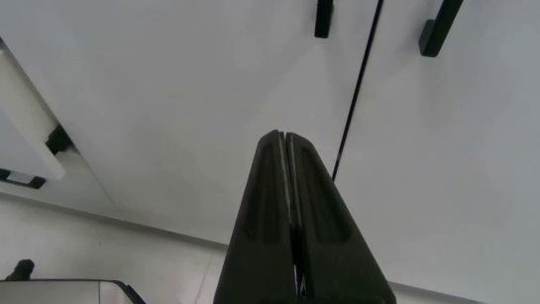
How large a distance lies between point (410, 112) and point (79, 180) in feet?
1.71

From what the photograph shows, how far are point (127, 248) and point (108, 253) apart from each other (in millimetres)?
40

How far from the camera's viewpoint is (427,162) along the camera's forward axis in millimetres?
336

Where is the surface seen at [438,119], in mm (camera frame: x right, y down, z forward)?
(150, -29, 291)

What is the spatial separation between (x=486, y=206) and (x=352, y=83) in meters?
0.23

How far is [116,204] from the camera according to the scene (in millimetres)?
576

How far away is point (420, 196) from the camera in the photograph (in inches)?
14.91

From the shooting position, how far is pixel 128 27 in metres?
0.28

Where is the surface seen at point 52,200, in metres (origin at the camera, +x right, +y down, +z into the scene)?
(-0.448, 0.100, 0.645)

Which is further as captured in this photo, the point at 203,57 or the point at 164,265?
the point at 164,265

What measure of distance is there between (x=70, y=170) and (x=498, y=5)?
584 millimetres

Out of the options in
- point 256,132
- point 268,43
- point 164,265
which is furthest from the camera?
point 164,265

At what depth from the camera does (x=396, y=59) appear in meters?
0.26

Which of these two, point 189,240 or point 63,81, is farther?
point 189,240

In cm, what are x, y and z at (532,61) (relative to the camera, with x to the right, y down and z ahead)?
(18.9, -6.5, 23.6)

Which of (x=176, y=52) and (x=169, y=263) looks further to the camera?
(x=169, y=263)

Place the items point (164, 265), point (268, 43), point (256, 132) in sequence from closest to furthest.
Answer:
point (268, 43), point (256, 132), point (164, 265)

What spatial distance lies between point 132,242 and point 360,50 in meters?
0.64

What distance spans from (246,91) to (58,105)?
25.4 centimetres

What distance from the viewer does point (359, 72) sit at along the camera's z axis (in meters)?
0.27

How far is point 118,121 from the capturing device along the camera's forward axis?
1.276ft

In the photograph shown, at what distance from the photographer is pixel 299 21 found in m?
0.25

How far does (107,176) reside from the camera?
50.5cm
